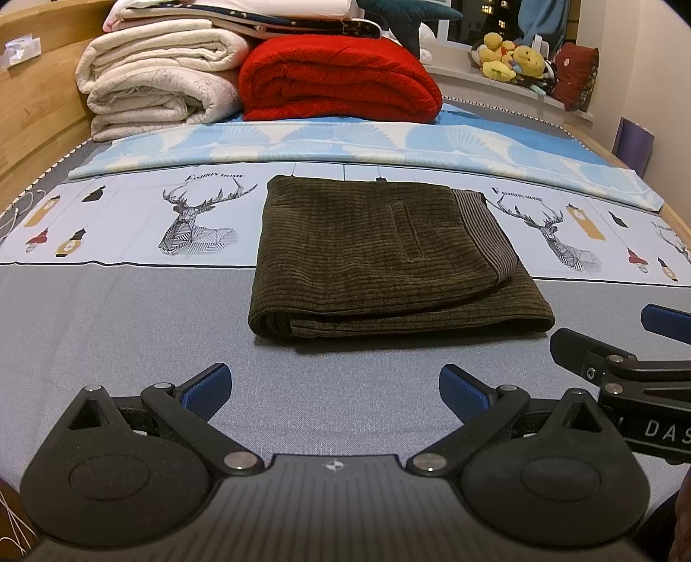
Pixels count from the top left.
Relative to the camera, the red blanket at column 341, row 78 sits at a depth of 70.7 cm.
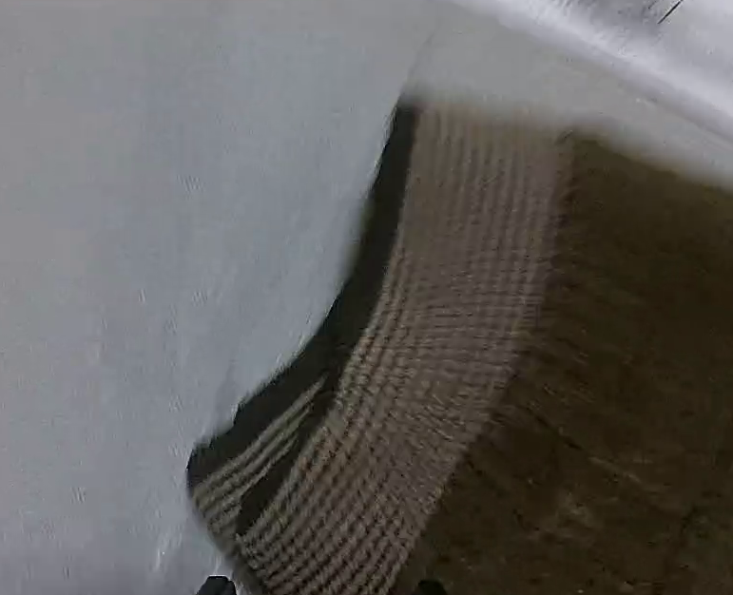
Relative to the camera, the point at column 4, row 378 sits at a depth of 20.2 cm.
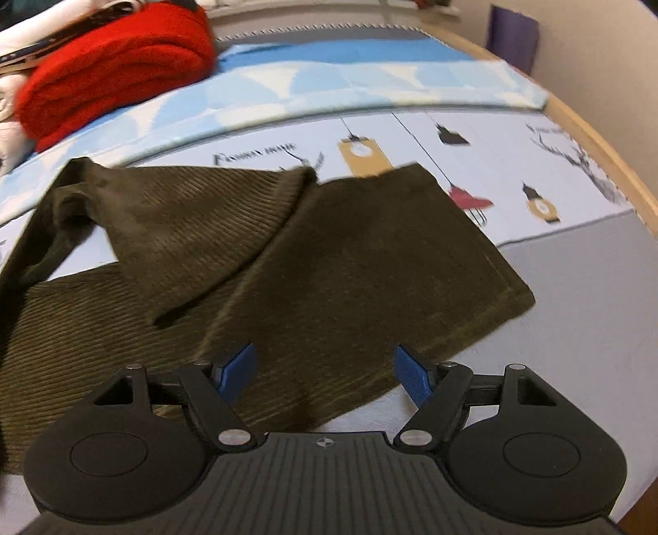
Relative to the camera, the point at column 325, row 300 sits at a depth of 28.5 cm.
